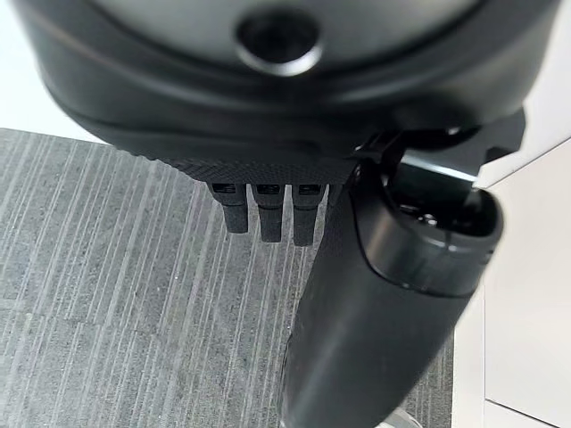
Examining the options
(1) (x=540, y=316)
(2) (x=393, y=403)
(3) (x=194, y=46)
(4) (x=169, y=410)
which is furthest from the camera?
(4) (x=169, y=410)

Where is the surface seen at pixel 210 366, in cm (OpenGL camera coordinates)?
(-17.4, -28.3, -54.2)

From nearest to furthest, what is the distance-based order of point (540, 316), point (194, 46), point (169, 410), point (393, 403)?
point (194, 46), point (393, 403), point (540, 316), point (169, 410)

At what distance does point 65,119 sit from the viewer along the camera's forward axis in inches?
22.79

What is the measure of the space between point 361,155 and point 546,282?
0.50 m

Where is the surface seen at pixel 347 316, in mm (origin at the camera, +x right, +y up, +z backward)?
(13, -23, -68)

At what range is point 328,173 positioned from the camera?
0.08 metres

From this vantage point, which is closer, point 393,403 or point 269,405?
point 393,403

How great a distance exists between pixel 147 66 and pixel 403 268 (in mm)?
61

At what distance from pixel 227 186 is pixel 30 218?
73.1 centimetres

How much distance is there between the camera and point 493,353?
0.47 m

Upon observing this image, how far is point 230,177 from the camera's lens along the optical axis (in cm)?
9.5

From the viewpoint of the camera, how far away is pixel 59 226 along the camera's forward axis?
0.59m

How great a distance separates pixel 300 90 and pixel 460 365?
0.67 meters

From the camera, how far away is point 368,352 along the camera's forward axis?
0.232 ft

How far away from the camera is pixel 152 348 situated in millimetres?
544

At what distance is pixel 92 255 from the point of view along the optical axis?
57.7 cm

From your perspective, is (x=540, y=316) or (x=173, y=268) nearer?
(x=540, y=316)

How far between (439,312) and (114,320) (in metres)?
0.66

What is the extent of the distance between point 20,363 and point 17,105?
1.736 feet

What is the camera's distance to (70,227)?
588mm

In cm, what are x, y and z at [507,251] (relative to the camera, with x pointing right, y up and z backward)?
(37.4, -4.7, -48.3)

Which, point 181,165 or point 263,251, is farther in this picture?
point 263,251
